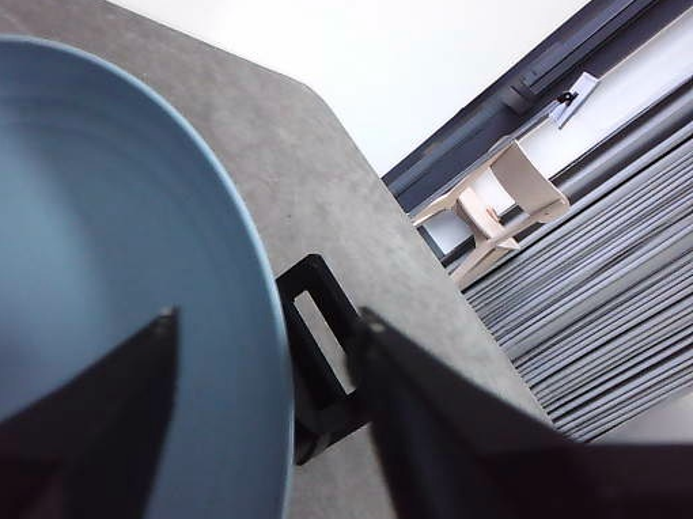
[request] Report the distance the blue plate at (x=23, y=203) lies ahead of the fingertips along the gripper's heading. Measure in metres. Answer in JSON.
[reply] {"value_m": 0.074}
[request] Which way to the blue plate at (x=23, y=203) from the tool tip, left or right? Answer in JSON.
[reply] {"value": "left"}
